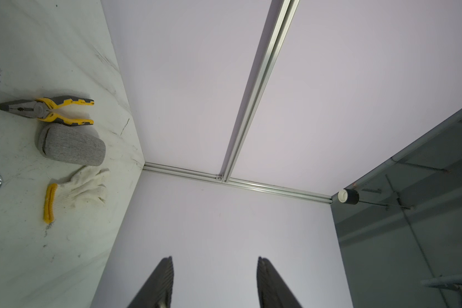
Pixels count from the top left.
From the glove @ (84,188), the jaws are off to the right as seen in the photo.
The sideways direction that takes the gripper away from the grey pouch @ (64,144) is right.
